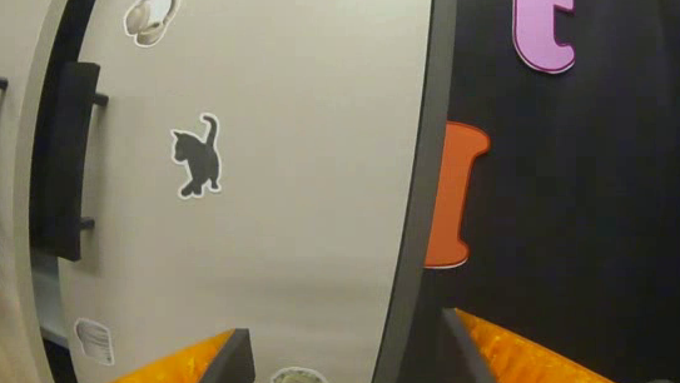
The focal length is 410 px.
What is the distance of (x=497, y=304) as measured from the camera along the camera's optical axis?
2.555 ft

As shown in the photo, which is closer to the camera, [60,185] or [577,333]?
[60,185]

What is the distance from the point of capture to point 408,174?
25.4 cm

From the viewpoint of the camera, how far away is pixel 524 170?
2.469ft

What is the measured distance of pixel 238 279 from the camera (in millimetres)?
257

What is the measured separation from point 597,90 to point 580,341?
2.194 ft

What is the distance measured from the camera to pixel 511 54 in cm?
73.5

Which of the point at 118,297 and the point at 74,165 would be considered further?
the point at 118,297

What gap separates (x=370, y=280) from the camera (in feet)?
0.86

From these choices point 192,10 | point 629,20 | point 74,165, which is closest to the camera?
point 74,165

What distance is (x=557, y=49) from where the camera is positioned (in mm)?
726

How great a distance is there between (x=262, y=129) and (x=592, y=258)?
83.4 centimetres

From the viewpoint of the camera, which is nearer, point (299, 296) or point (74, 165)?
point (74, 165)

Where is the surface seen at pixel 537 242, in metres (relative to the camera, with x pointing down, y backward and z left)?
(0.129, -0.764, -0.415)

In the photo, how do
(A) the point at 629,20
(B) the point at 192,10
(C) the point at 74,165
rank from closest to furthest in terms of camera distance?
(C) the point at 74,165
(B) the point at 192,10
(A) the point at 629,20

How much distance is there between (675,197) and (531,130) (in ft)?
1.54

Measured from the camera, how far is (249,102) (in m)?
0.25

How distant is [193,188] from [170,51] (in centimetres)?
10.7

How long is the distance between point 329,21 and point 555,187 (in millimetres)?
696

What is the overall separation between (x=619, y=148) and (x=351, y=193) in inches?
31.29

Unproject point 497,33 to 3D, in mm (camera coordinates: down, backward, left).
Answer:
(-371, -732, -336)

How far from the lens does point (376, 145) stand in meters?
0.25

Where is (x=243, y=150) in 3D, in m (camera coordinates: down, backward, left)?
(-0.029, -0.249, 0.062)
